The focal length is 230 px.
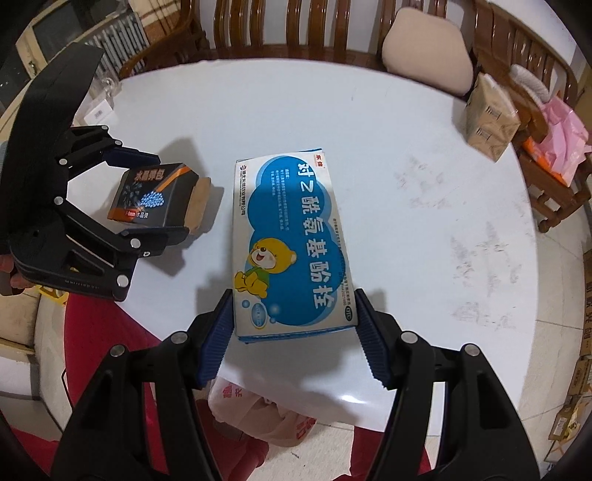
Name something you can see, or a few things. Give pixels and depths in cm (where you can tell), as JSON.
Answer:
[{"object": "taped brown carton", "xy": [488, 118]}, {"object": "crumpled plastic bag", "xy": [258, 418]}, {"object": "flat blue-and-white medicine box", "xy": [292, 244], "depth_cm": 11.4}, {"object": "round white table", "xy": [407, 155], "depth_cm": 21.3}]

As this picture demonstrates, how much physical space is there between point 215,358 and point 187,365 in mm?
16

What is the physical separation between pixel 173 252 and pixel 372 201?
18.4 centimetres

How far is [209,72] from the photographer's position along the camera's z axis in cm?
34.1

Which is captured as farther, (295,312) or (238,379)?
(238,379)

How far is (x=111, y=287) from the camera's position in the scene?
8.6 cm

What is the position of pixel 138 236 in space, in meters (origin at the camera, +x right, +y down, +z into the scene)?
(-0.098, -0.001, 0.117)

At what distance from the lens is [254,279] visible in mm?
109

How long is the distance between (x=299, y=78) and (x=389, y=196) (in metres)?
0.248

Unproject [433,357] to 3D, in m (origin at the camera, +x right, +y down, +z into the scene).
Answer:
(0.048, 0.042, 0.060)

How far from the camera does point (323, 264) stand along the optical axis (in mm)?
110

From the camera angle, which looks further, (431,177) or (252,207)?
(431,177)

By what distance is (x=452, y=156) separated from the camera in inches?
8.35

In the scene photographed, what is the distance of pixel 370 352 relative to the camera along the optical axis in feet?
0.274

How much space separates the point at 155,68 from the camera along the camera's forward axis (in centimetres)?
79.8

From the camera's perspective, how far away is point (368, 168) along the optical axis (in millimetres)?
208

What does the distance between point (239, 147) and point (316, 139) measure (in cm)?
8.4

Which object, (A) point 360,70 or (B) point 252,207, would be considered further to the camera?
(A) point 360,70
